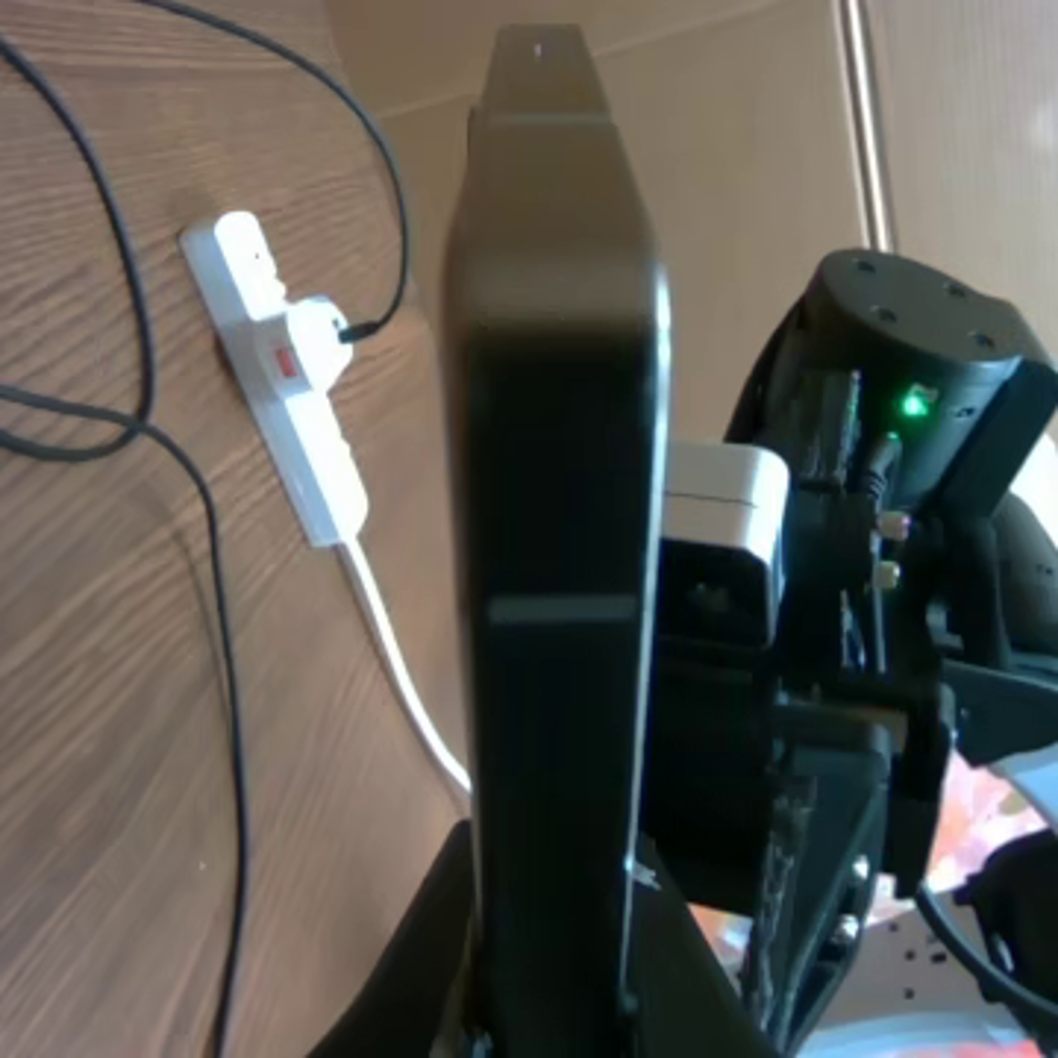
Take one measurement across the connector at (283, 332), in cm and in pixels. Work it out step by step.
Actual size ≈ 20.2 cm
Edge pixels: (232, 213), (363, 518)
Size in pixels = √((363 − 232)² + (518 − 213)²) = 332 px
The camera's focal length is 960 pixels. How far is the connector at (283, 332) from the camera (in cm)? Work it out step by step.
Distance from the camera = focal length × actual size / size in pixels = 960 × 20.2 / 332 = 58.4 cm
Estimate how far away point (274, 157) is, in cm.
67.4
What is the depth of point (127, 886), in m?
0.39
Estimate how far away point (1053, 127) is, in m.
0.83
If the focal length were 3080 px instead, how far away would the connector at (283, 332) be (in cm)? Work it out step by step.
Distance from the camera = focal length × actual size / size in pixels = 3080 × 20.2 / 332 = 187.4 cm
